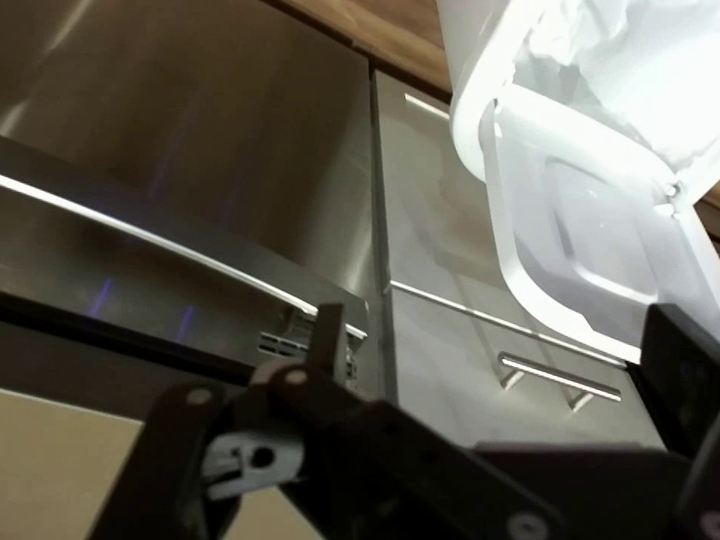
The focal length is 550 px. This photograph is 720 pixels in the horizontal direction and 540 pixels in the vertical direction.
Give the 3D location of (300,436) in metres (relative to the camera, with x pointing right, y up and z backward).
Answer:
(-0.012, -0.033, -0.109)

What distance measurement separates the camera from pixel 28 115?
0.473m

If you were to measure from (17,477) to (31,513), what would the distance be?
0.020 m

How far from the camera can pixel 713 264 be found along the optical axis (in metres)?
0.538

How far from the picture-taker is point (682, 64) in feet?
1.891

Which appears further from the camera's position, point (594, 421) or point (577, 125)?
point (577, 125)

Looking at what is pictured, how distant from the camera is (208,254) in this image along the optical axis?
1.170 ft

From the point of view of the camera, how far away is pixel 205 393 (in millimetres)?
109

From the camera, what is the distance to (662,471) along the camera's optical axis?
3.48 inches

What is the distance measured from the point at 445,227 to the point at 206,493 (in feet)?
1.859

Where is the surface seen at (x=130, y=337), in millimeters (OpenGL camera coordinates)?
(-135, -40, -335)

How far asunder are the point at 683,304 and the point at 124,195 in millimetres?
470

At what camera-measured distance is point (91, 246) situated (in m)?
0.370

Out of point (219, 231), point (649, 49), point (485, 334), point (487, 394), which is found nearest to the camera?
point (219, 231)

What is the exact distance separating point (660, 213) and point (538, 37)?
0.234 metres

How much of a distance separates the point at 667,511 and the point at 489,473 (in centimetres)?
2.9

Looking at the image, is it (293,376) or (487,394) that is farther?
(487,394)

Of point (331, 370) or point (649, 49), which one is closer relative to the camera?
point (331, 370)

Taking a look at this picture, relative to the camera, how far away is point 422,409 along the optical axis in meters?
0.403

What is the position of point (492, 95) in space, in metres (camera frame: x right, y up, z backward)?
(0.129, 0.170, -0.530)

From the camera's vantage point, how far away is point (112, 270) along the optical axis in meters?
0.364

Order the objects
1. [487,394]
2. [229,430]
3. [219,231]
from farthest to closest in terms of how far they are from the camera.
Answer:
[487,394] → [219,231] → [229,430]

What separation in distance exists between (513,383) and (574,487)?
0.394 meters
